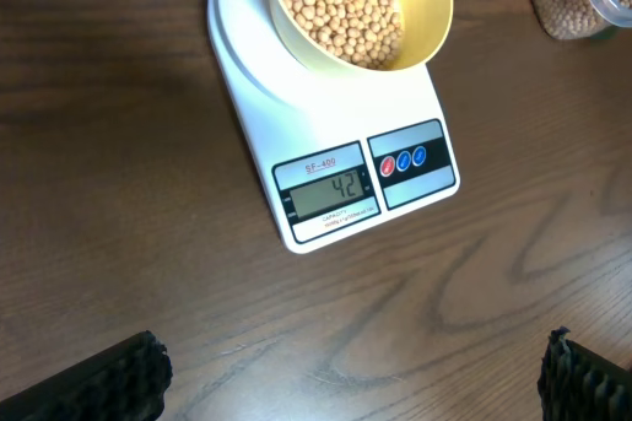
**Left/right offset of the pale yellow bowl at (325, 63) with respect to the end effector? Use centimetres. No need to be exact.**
left: 2 cm

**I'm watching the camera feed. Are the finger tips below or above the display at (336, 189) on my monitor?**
below

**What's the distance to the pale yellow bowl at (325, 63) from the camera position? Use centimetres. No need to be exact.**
22 cm

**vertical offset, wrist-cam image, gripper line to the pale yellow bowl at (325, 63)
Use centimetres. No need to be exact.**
up: 5 cm

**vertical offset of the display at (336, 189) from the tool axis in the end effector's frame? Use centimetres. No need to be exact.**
down: 3 cm

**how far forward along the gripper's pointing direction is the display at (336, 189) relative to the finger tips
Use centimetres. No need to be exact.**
19 cm

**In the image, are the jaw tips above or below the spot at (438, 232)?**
below

